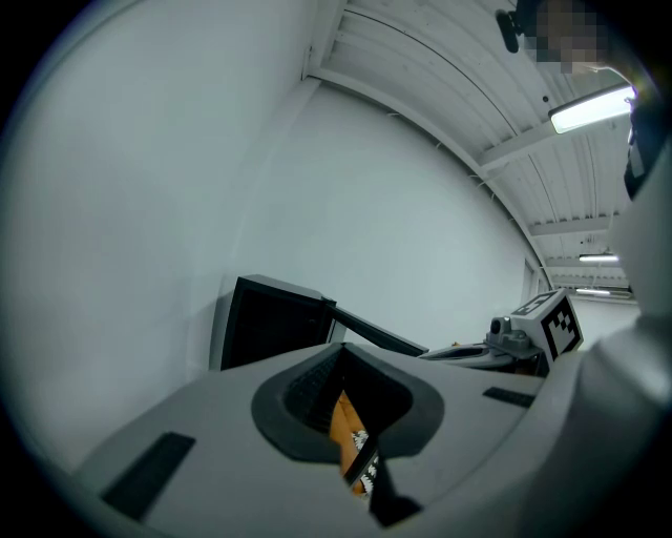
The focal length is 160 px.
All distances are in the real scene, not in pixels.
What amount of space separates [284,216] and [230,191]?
360 mm

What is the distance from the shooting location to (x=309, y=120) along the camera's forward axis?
95.0 centimetres

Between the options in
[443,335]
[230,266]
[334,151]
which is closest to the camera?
[230,266]

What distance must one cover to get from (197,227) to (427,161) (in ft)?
6.111

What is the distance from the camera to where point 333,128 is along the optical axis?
999 millimetres

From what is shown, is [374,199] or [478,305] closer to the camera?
[374,199]

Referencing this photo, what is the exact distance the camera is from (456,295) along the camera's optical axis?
129.9 cm

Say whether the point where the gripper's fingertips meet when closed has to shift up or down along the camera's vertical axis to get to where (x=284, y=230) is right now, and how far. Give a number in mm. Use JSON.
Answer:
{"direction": "up", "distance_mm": 265}

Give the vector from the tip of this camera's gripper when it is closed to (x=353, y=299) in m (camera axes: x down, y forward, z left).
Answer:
(0.173, 0.919, -0.093)

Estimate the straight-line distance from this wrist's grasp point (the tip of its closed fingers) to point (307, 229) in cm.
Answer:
91.0

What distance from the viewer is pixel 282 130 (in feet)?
2.896

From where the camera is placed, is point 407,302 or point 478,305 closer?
point 407,302

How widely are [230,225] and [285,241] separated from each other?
0.330 meters

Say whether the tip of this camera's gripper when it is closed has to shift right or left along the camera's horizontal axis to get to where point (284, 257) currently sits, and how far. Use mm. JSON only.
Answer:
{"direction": "left", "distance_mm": 330}

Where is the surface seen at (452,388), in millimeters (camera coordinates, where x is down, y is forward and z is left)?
(49, 46, -46)

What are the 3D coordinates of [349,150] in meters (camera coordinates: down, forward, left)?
(-0.857, 1.030, -0.083)

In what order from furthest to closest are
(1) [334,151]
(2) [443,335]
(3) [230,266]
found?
(2) [443,335]
(1) [334,151]
(3) [230,266]

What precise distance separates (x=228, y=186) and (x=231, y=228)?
26.1 cm

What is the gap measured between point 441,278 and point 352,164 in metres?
1.185

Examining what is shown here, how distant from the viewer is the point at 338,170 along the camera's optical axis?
1008 millimetres

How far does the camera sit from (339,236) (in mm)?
1008

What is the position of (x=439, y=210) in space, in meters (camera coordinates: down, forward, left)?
(-0.496, 1.247, -0.912)

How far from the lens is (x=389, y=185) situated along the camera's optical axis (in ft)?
3.644

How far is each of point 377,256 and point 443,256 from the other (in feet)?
2.236

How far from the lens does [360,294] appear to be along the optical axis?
104.2 cm

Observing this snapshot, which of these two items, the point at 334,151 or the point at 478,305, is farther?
the point at 478,305

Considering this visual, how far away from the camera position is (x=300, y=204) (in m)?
0.943
